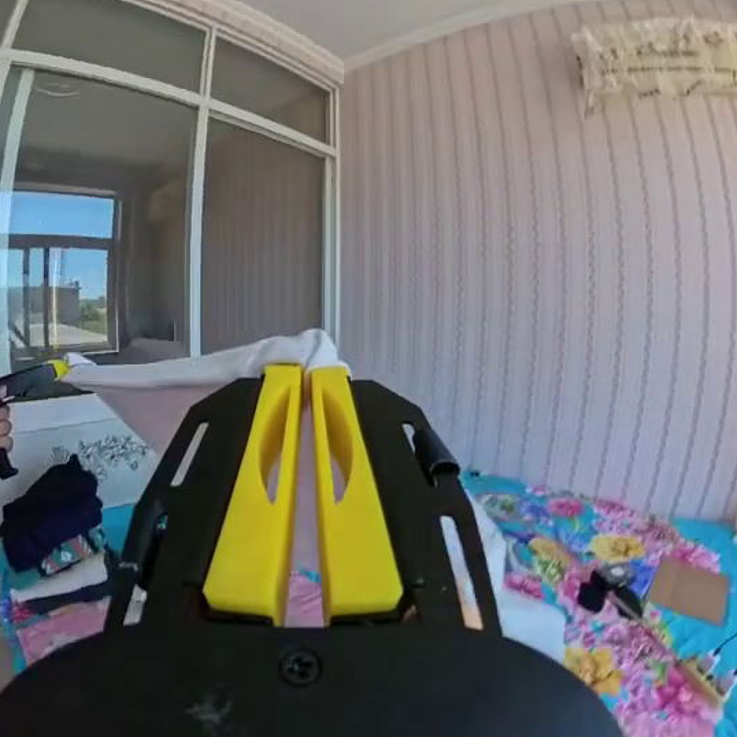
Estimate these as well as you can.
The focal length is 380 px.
Query: Could you figure out which of the point at (x=541, y=114) and the point at (x=406, y=282) is farther away?
Result: the point at (x=406, y=282)
Query: How much distance lies between the point at (x=406, y=282) and the point at (x=495, y=417), point to point?
Result: 0.93 m
Query: What's the 3D distance the point at (x=397, y=151) to the point at (x=467, y=450)?
Result: 1.84 m
Query: delta depth the point at (x=495, y=417) vs the point at (x=40, y=63)?
Result: 1.19 m
